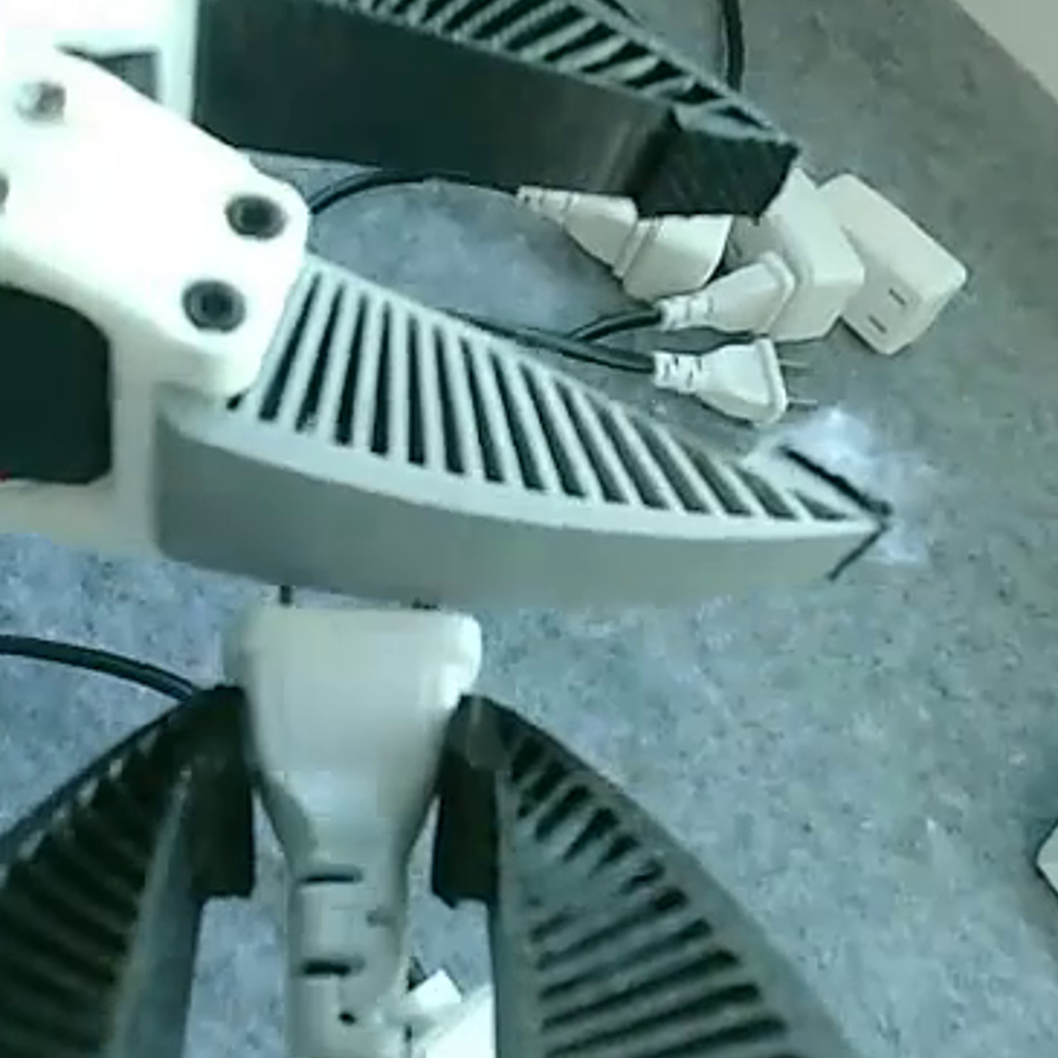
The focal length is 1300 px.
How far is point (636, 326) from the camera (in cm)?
36.9
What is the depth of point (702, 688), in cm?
31.6
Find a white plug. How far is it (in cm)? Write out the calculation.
Location: (734, 378)
Opposite edges: (678, 392), (781, 380)
Apparent span = √((781 − 678)² + (392 − 380)²) = 104 px
True span ≈ 2.9 cm
Distance = focal length × true span / apparent span = 1300 × 2.9 / 104 = 36.2 cm
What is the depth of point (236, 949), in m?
0.255
